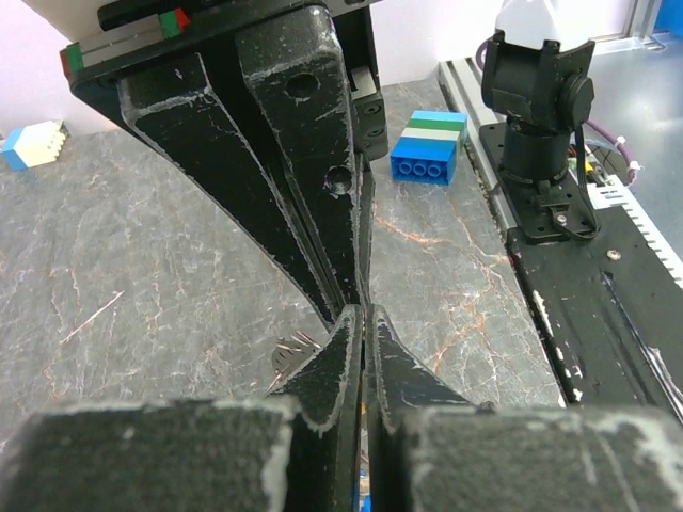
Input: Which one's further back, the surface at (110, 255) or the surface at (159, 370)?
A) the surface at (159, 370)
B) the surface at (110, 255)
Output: B)
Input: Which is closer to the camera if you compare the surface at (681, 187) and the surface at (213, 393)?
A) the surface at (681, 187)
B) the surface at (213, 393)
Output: B)
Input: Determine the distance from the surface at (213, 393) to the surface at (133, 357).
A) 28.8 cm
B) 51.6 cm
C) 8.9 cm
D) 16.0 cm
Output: C)
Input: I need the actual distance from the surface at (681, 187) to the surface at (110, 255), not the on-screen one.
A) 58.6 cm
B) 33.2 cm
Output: A)
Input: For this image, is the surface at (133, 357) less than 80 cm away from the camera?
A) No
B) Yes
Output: B)
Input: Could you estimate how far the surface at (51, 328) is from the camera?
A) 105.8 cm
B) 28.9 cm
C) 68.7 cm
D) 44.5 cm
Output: D)
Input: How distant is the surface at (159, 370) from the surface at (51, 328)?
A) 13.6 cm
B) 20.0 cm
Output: A)
